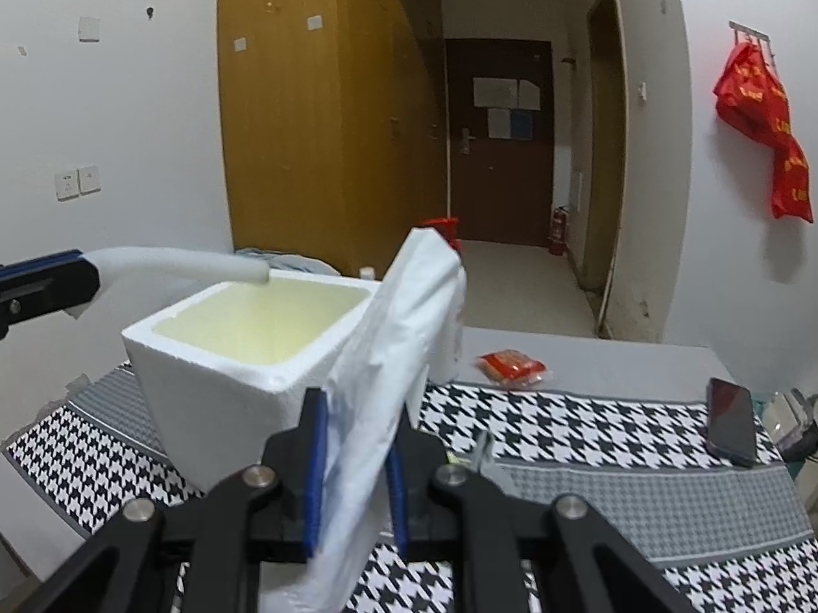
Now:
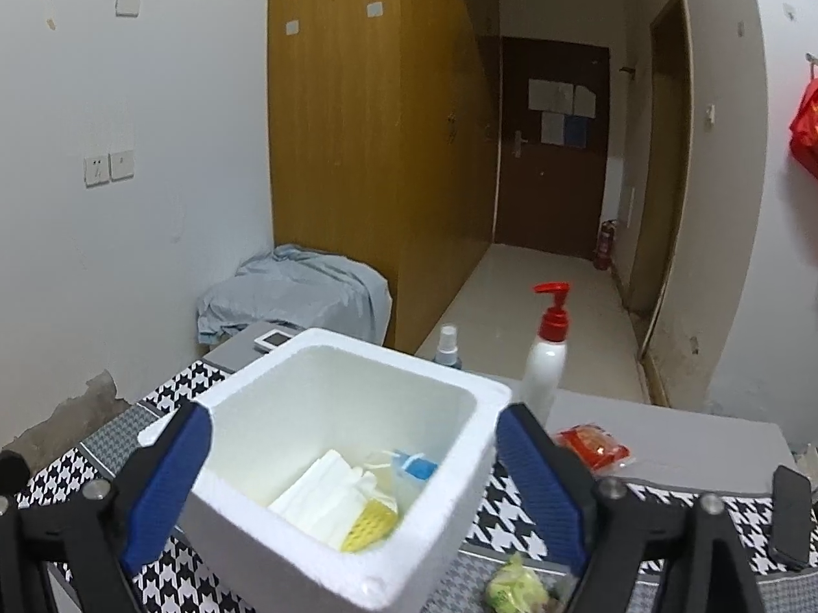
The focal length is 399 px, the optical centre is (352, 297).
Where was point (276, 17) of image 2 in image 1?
[225, 35]
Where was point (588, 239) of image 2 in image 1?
[542, 227]
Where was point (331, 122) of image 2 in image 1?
[279, 130]
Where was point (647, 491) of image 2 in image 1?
[566, 399]
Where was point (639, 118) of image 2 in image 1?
[582, 105]
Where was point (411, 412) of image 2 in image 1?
[327, 316]
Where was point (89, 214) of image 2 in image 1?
[62, 226]
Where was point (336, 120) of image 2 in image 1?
[284, 127]
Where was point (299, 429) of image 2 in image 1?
[246, 347]
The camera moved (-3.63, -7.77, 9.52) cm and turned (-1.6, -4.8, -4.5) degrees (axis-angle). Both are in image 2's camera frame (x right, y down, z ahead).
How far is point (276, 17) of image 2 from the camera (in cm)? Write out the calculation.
In image 1: (225, 35)
Lens distortion: too large to triangulate
Depth by eye: about 131.8 cm
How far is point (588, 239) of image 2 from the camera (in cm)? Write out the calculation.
In image 1: (542, 227)
Lens distortion: too large to triangulate
Depth by eye: about 327.2 cm
